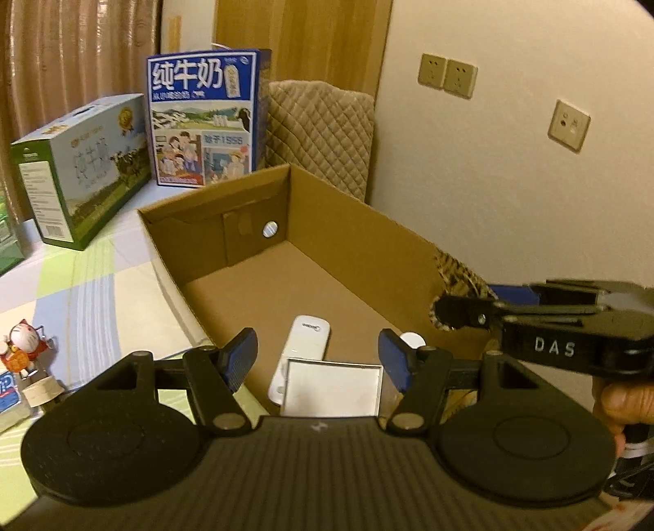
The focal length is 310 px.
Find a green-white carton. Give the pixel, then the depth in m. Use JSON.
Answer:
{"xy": [78, 168], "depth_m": 0.356}

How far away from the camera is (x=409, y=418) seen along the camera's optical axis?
0.061m

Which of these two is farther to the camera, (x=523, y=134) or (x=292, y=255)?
(x=523, y=134)

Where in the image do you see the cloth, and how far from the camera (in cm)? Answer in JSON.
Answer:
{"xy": [82, 294], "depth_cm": 33.9}

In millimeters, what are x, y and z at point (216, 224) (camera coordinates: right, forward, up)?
(-129, 367, 45)

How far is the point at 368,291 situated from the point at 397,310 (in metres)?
0.047

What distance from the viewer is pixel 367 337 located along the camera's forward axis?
0.354 meters

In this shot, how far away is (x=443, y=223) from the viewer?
2.645ft

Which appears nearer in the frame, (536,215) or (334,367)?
(334,367)

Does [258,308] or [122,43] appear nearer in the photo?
[258,308]

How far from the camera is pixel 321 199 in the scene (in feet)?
1.253

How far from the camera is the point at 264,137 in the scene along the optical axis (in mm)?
595

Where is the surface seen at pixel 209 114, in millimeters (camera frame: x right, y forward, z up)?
(-199, 485, 264)

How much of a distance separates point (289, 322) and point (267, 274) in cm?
8.8

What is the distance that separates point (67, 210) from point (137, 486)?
49.3cm

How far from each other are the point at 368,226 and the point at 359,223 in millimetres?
12

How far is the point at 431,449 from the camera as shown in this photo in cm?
5.2

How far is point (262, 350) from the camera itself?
0.326 metres

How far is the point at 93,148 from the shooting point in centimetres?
38.3

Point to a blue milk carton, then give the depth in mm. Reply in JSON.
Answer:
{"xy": [204, 119], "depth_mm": 490}

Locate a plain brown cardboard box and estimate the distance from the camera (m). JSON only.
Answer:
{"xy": [360, 229], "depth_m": 0.351}
